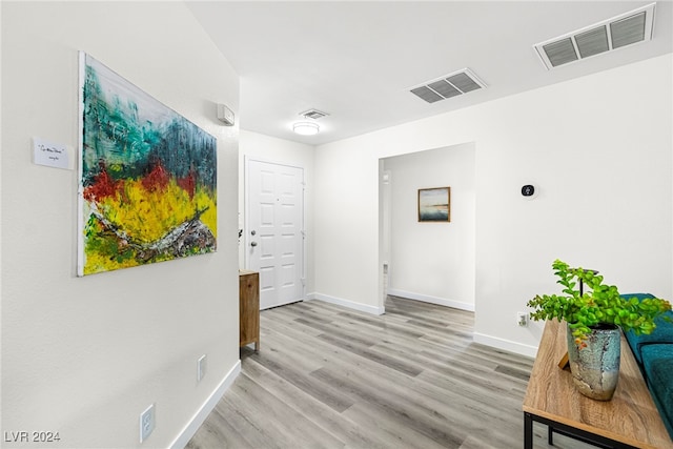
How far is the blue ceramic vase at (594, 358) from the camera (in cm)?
101.3
